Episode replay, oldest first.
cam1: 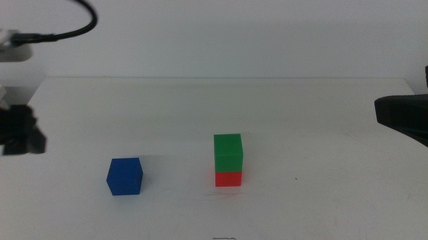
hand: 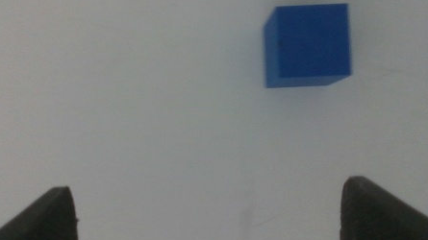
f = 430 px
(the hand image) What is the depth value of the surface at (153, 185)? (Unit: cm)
33.4

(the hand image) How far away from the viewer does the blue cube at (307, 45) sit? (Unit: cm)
29.1

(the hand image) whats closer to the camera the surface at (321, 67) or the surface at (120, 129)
surface at (321, 67)

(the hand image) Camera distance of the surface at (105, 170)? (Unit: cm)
33.3

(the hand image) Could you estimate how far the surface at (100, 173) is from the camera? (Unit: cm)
33.3

